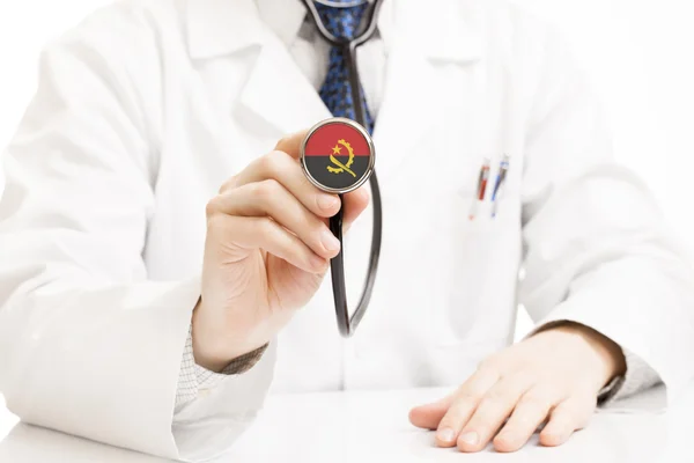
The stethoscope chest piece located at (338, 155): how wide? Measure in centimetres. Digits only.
4.6
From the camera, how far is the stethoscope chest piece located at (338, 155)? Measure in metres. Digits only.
0.761
